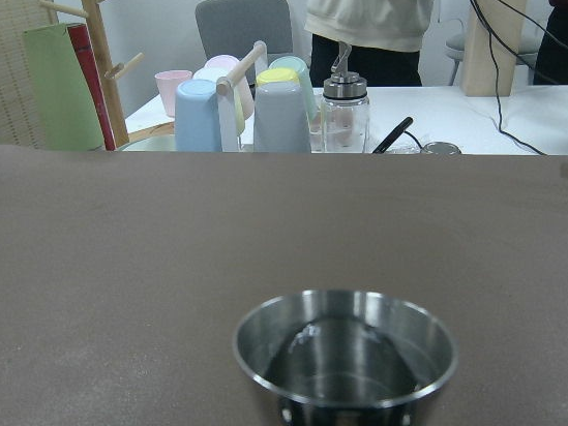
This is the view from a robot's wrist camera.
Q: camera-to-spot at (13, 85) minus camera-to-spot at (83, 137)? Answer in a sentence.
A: Compared with the spot at (83, 137), the spot at (13, 85) is farther from the lens by 81.1 cm.
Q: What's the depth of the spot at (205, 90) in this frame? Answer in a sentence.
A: The distance between the lens and the spot at (205, 90) is 57.5 cm.
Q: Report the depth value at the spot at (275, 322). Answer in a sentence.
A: From the lens, the spot at (275, 322) is about 22.2 cm away.
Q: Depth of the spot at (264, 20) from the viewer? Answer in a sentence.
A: The estimated depth of the spot at (264, 20) from the camera is 208.6 cm.
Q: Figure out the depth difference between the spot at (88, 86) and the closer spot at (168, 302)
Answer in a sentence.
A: The spot at (88, 86) sits deeper in the scene than the spot at (168, 302), by 35.2 cm.
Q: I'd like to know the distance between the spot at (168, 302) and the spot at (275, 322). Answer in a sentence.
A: As the crow flies, the spot at (168, 302) to the spot at (275, 322) is 12.3 cm.
